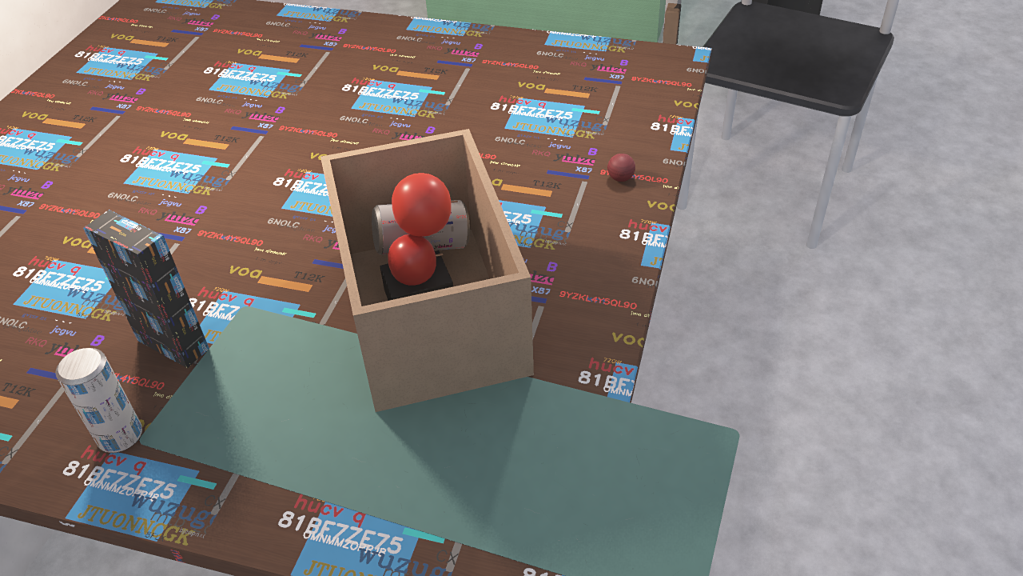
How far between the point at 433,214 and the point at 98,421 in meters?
0.451

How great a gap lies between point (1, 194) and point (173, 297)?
0.547 m

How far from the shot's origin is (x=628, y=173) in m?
1.383

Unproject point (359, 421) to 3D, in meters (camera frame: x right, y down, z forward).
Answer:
(-0.183, 0.160, 1.099)

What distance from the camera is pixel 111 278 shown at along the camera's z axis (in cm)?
111.9

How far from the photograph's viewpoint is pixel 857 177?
273.1cm

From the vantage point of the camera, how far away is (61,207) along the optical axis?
1.414 meters

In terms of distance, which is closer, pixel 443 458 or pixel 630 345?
pixel 443 458

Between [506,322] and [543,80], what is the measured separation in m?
0.696

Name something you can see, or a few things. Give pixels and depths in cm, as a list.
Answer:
- ball (621, 167): 137.8 cm

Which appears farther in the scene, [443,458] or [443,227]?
[443,227]

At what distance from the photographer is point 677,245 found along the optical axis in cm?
254.7

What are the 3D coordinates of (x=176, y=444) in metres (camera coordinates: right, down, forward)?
(-0.398, 0.185, 1.084)

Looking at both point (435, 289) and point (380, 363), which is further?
point (435, 289)

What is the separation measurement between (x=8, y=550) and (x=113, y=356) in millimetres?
936

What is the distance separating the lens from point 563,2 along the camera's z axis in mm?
3277

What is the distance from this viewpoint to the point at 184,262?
131.4 cm

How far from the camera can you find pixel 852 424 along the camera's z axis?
6.871 feet
